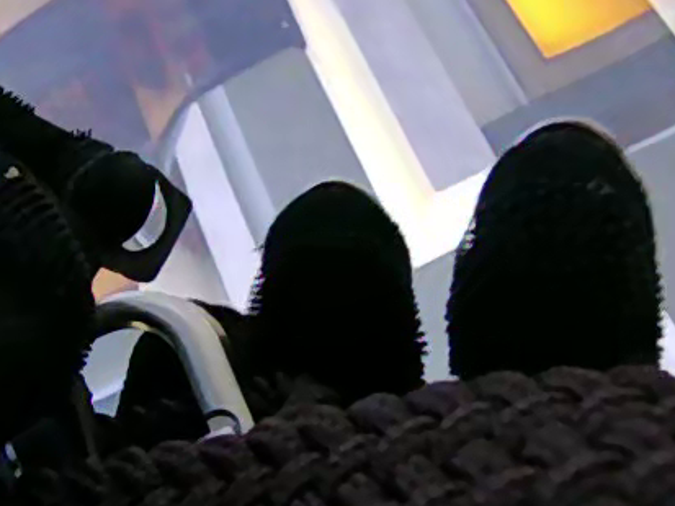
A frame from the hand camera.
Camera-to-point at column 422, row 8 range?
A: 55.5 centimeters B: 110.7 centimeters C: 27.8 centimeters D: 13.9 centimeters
A
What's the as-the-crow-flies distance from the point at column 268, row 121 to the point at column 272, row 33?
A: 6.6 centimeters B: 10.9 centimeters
A
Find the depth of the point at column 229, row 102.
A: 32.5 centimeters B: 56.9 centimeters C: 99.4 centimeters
B
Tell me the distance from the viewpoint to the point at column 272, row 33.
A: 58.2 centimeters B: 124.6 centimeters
A
